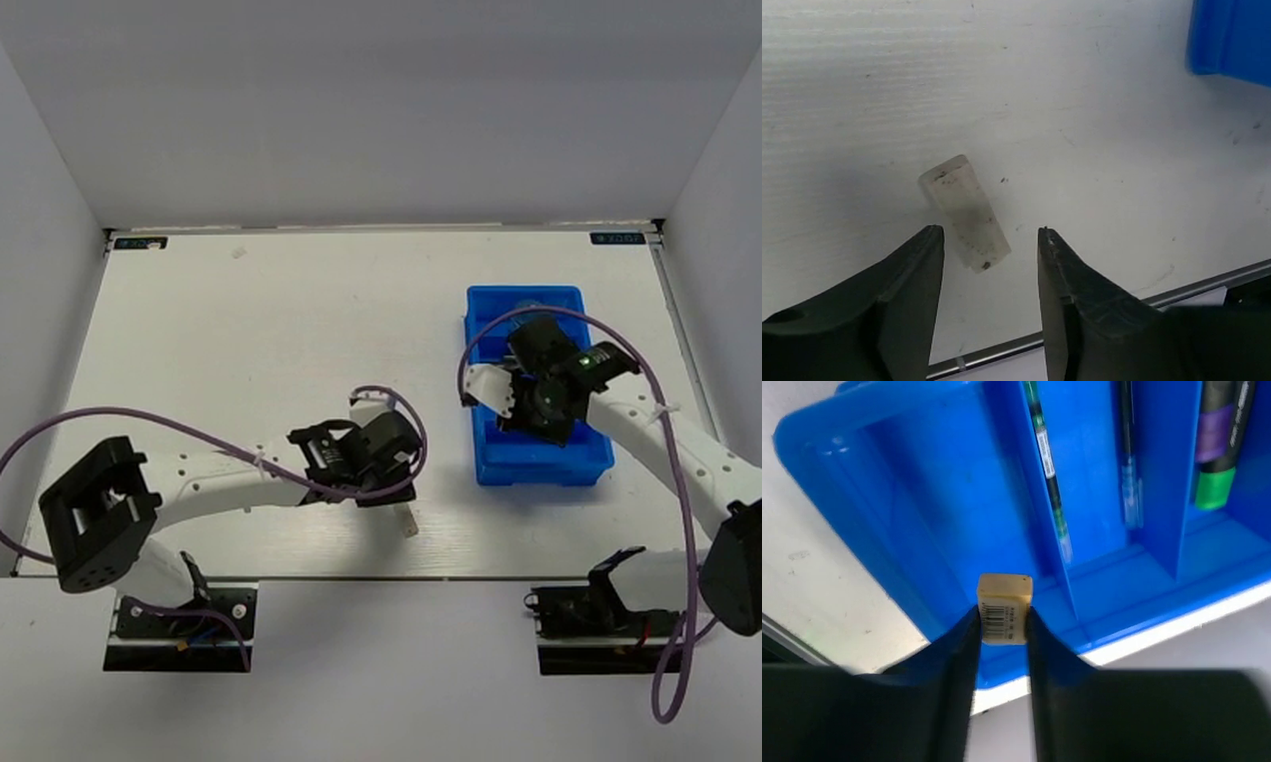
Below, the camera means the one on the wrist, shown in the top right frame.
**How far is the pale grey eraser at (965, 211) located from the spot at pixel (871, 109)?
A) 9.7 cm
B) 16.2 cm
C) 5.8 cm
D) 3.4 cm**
C)

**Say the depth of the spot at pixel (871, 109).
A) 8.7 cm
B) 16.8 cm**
B)

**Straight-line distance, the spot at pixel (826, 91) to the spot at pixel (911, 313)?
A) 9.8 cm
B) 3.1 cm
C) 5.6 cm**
A)

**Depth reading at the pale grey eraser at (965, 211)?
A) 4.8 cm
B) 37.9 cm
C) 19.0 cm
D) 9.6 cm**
C)

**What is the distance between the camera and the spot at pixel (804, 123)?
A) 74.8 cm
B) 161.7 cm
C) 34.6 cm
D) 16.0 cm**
D)

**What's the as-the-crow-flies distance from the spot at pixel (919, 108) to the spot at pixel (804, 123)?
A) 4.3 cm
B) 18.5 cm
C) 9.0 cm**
A)

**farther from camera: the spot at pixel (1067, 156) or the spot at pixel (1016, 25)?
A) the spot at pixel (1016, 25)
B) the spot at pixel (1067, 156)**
B)

